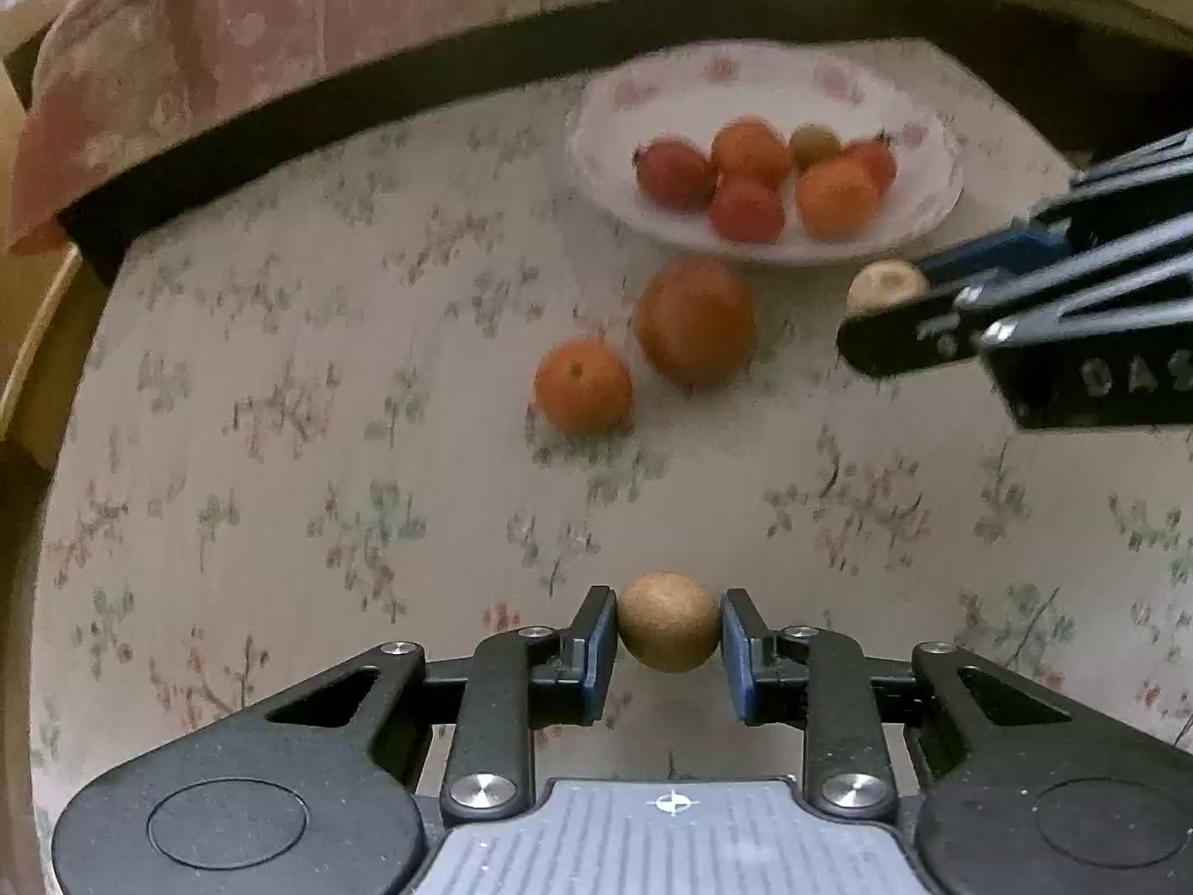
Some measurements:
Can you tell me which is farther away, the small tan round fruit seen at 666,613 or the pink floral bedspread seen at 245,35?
The pink floral bedspread.
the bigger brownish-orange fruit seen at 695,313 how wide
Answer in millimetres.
40 millimetres.
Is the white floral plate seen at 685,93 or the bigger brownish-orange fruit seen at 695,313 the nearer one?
The bigger brownish-orange fruit.
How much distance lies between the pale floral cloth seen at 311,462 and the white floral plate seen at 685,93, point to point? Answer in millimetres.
260 millimetres.
